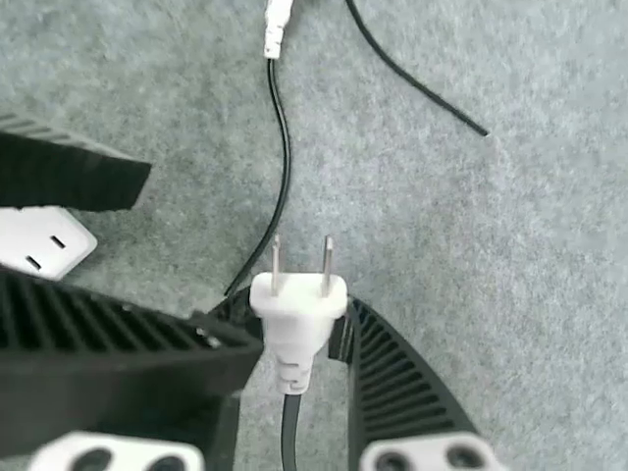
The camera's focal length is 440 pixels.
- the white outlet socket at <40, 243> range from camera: 180 mm
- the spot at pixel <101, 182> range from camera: 112 mm
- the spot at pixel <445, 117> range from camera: 266 mm
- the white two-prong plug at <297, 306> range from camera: 108 mm
